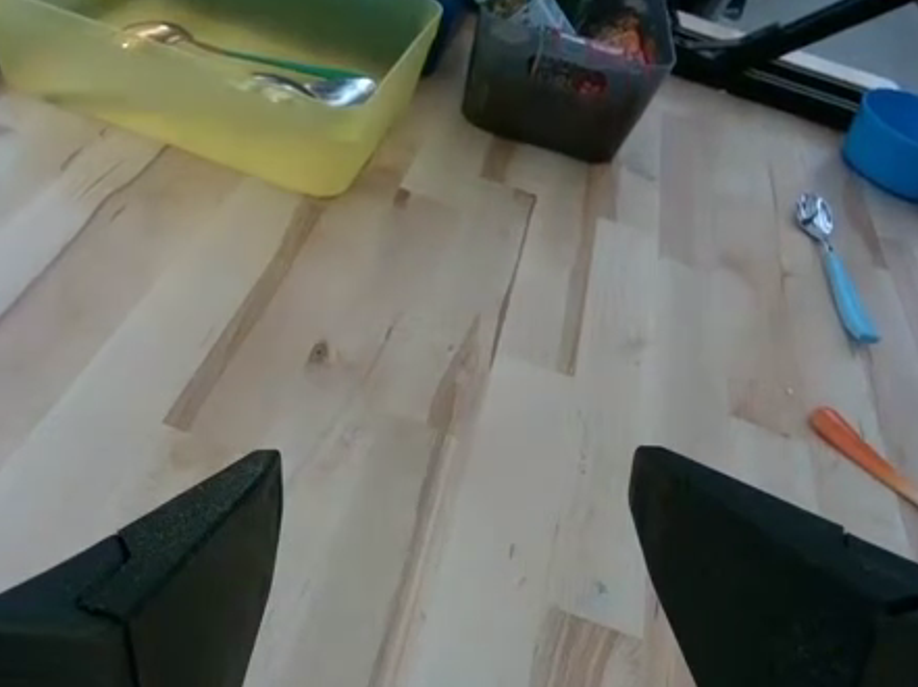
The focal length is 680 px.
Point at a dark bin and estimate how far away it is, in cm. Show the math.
Pixel: (533, 111)
Edge pixels: (475, 44), (662, 77)
Size in pixels = sqrt((662 - 475)^2 + (77 - 44)^2) = 190 px
Actual size ≈ 12.9 cm
Depth = focal length * actual size / size in pixels = 680 * 12.9 / 190 = 46.2 cm
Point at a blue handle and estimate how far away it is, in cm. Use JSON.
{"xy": [858, 323], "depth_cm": 42.2}
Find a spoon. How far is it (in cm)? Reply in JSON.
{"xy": [812, 207], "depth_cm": 51.0}
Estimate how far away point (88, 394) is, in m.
0.292
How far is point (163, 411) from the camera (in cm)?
29.5
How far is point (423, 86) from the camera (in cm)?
53.0
